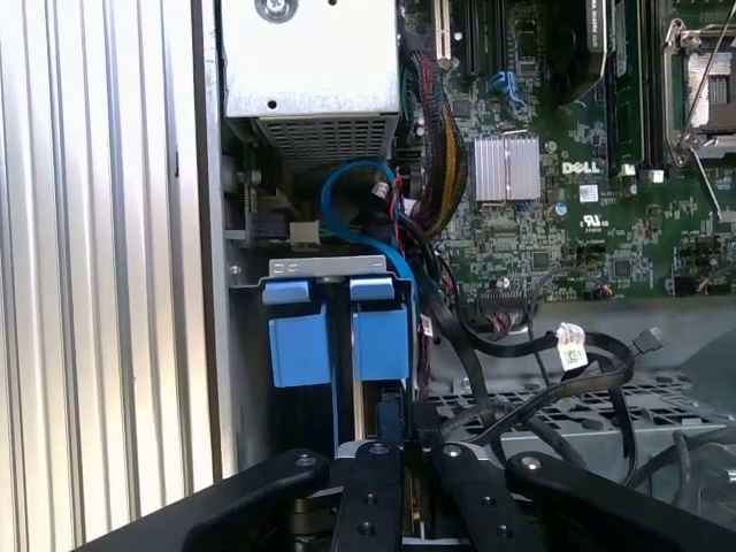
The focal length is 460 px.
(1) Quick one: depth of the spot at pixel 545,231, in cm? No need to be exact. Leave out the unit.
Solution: 31
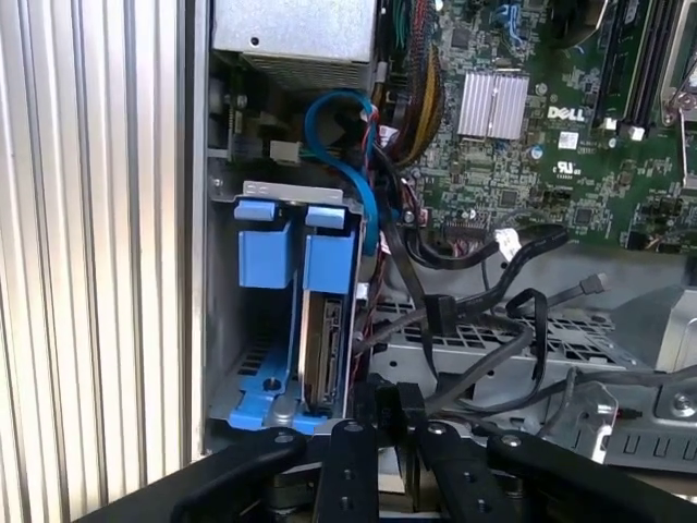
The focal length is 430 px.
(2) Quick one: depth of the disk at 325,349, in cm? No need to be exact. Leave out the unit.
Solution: 21
